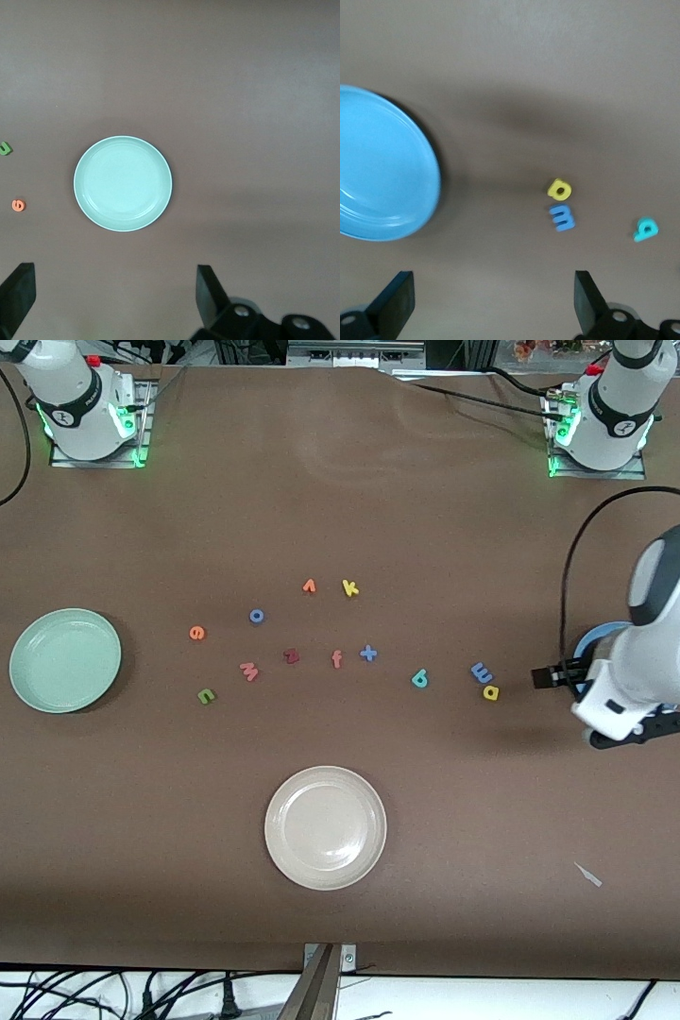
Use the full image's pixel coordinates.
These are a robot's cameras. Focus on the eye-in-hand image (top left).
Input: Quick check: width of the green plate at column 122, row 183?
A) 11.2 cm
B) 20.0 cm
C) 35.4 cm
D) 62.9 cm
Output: B
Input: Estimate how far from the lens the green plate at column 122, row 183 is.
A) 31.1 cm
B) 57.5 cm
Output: B
